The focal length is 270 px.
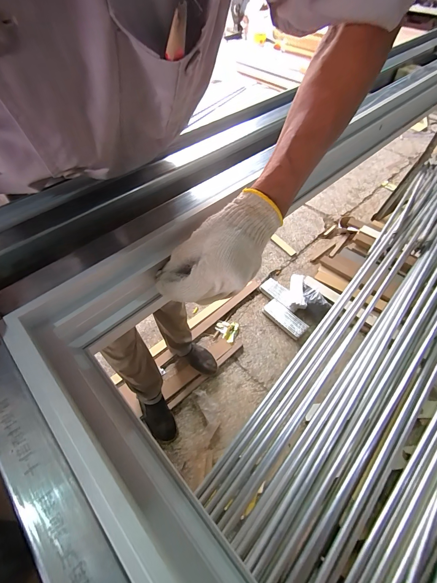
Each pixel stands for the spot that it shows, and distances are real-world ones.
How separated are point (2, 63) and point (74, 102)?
0.045 meters

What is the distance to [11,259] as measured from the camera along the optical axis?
0.309 meters

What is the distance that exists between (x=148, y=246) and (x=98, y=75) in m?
0.155

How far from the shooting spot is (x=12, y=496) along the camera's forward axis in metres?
0.173

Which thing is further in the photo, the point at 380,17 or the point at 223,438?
the point at 223,438

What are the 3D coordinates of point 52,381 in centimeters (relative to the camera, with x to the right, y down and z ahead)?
(-12.6, 6.8, 20.4)

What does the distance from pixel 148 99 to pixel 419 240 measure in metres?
1.425

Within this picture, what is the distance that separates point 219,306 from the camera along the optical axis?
141.1 cm

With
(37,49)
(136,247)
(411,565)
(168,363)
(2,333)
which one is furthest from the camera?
(168,363)

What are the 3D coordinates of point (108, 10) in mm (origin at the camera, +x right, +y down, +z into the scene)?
(-64, -164, 157)

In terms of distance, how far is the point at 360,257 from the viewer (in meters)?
1.520

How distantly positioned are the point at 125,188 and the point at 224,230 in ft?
0.763

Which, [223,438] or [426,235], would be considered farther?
[426,235]

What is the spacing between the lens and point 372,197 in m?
2.040

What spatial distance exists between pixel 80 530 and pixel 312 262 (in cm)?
164.1

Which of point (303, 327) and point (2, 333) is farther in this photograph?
point (303, 327)

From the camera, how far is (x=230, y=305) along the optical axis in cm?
141.3

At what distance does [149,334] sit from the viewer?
4.364ft

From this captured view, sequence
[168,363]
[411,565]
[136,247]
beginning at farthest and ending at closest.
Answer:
[168,363]
[411,565]
[136,247]

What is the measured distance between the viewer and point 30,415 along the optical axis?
0.199 metres

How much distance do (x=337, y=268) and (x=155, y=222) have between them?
1397 mm

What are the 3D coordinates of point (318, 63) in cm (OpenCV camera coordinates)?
(10.5, -23.9, 28.2)

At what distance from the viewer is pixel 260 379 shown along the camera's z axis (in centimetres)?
119.2
